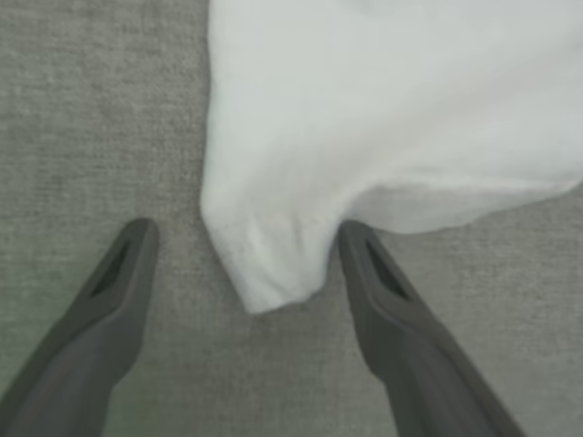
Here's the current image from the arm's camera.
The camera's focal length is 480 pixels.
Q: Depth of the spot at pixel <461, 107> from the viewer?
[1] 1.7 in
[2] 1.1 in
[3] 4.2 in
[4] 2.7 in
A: 3
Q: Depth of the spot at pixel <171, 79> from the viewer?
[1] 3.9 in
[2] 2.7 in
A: 1
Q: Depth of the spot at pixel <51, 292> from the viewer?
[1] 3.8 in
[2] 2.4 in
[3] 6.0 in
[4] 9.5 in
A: 1
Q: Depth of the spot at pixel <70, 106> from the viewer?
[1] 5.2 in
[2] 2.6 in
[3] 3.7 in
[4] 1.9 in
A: 3
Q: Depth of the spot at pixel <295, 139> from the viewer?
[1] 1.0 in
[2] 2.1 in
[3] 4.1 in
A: 3
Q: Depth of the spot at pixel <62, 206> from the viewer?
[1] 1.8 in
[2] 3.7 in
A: 2
